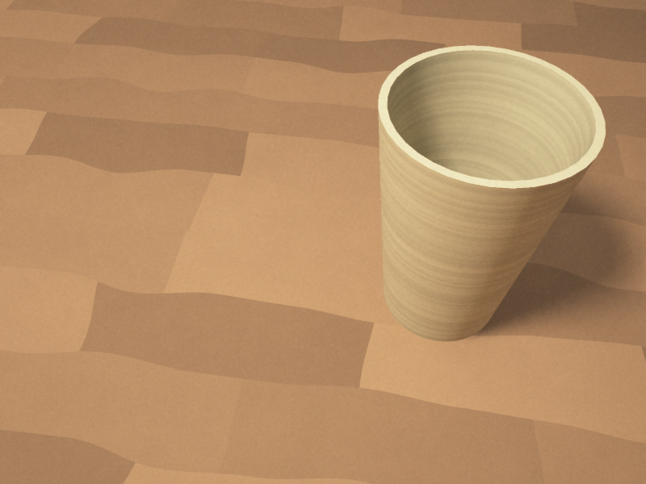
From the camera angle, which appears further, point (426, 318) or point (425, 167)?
point (426, 318)

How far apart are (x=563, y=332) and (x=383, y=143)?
0.439ft

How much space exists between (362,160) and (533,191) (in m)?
0.170

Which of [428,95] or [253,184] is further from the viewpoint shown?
[253,184]

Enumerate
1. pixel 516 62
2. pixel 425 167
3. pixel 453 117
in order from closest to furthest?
pixel 425 167 < pixel 516 62 < pixel 453 117

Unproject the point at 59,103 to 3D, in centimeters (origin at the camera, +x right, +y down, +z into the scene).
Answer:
(-16.3, -8.6, 36.9)

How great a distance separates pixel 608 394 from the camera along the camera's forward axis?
250 mm

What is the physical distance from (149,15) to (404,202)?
0.318 meters

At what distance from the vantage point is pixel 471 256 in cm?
20.6

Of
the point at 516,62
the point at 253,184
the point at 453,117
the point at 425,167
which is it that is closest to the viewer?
the point at 425,167

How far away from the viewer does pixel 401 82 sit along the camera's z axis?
8.38 inches

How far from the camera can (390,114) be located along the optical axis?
0.695 ft

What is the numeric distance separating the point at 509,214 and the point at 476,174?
75 millimetres

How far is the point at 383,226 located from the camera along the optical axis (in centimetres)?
23.4

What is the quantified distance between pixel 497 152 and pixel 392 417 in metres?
0.116

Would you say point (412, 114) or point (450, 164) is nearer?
point (412, 114)

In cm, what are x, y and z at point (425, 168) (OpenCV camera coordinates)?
(3.1, -2.2, 18.0)

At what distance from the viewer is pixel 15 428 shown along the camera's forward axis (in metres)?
0.238

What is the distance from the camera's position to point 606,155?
0.343 m

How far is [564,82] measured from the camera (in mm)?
209

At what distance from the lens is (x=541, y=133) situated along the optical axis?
22.5 cm

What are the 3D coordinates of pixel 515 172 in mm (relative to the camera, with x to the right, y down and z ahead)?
(79, -28, 243)

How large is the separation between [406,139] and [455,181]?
0.205ft
